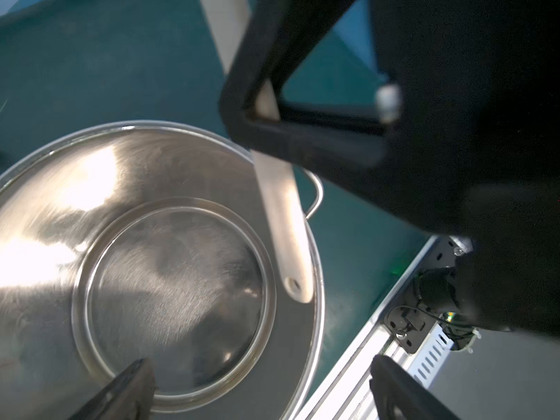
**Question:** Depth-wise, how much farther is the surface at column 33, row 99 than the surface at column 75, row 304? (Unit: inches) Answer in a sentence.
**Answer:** The surface at column 33, row 99 is farther by 3.6 inches.

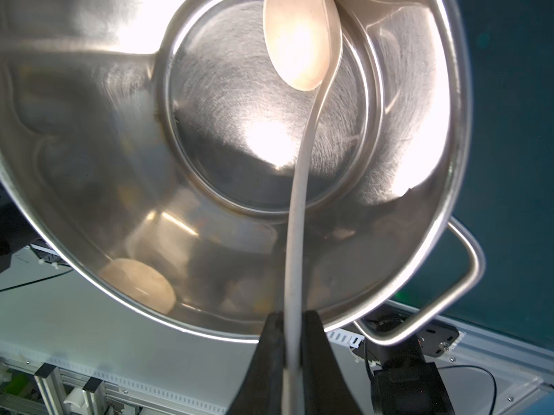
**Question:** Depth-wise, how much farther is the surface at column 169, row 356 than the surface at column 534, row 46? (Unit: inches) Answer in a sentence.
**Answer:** The surface at column 169, row 356 is farther by 12.7 inches.

